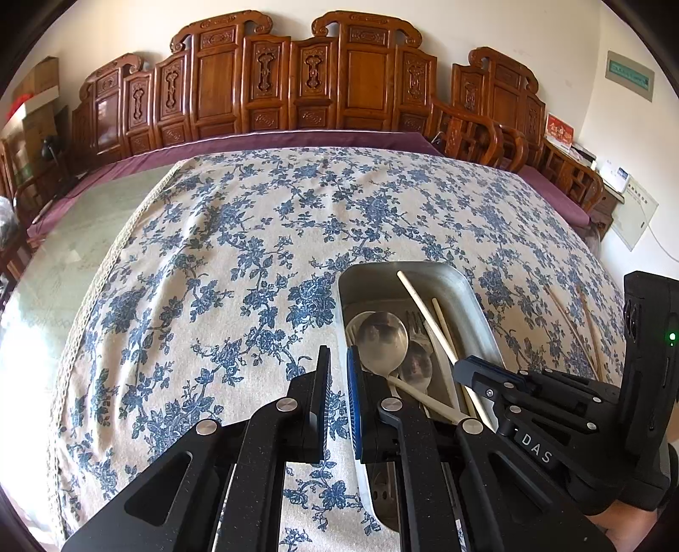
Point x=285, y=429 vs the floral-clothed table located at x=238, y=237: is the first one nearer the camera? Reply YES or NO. YES
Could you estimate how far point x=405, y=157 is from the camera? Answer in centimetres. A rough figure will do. about 55 cm
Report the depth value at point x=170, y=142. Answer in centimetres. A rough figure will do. about 95 cm
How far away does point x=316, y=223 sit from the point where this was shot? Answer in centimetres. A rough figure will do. about 35 cm
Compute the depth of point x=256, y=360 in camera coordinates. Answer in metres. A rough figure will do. about 0.21 m
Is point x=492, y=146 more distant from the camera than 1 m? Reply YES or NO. NO
